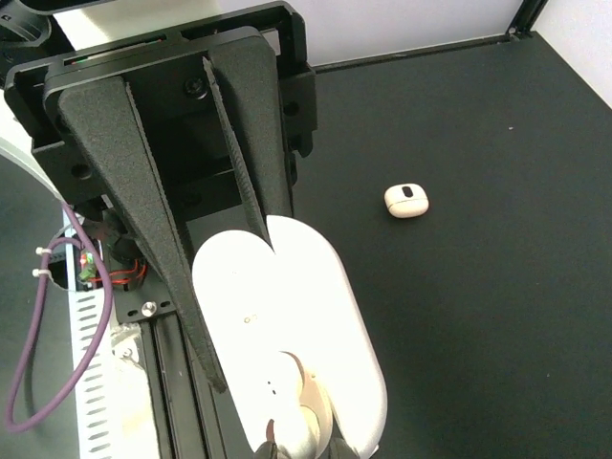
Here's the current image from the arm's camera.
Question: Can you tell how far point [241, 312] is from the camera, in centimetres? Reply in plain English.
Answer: Judging by eye, point [241, 312] is 11.9 cm from the camera.

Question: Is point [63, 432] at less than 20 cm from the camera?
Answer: no

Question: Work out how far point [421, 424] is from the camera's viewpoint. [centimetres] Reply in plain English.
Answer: From where the picture was taken, point [421, 424] is about 41.6 cm away.

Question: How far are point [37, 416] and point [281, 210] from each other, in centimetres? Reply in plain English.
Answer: The segment joining point [37, 416] and point [281, 210] has a length of 36.5 cm.

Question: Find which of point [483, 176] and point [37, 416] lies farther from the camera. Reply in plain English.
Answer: Comparing point [483, 176] with point [37, 416], the object at greater depth is point [483, 176].

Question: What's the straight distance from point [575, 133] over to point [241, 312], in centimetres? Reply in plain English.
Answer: The direct distance between point [575, 133] and point [241, 312] works out to 70.6 cm.

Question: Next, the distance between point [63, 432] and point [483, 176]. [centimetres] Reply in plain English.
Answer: As the crow flies, point [63, 432] to point [483, 176] is 58.6 cm.

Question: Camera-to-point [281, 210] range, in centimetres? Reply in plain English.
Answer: The camera is separated from point [281, 210] by 12.5 cm.

